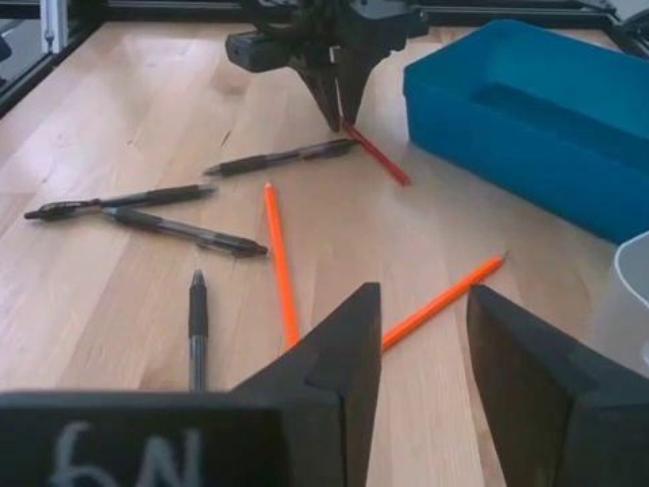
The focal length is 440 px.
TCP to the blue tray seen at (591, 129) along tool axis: 14.4 in.
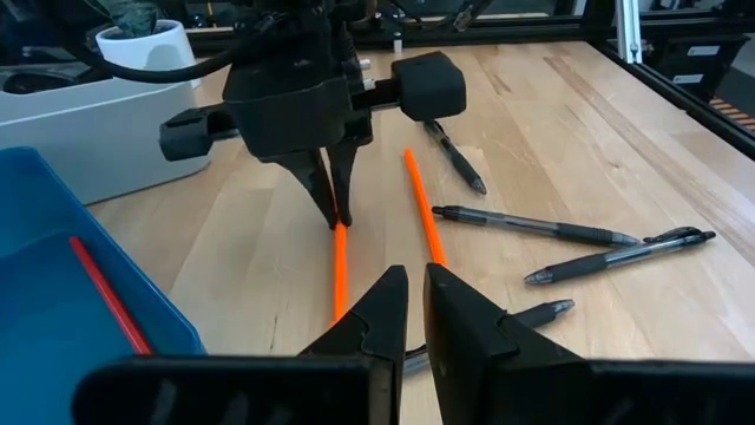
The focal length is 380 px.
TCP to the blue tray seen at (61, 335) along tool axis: 3.4 in.
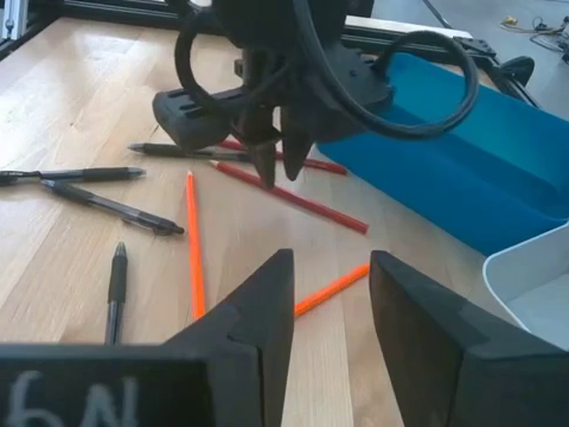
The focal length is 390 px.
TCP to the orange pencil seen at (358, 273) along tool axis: 7.0 in.
